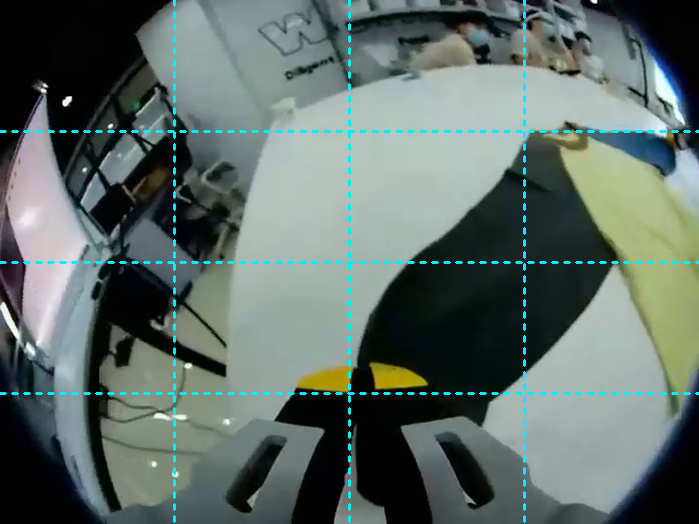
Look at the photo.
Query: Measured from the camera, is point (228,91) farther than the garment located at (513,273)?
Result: yes
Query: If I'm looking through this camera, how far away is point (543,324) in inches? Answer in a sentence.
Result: It's about 4.4 inches away.
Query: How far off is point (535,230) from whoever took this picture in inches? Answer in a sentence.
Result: It's roughly 6.1 inches from the lens.
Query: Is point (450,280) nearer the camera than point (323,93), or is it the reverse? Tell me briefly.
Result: Point (450,280), I think.
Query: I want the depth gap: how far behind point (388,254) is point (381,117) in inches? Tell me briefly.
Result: By about 8.2 inches.
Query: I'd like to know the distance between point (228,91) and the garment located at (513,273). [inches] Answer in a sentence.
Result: It's about 96.1 inches.
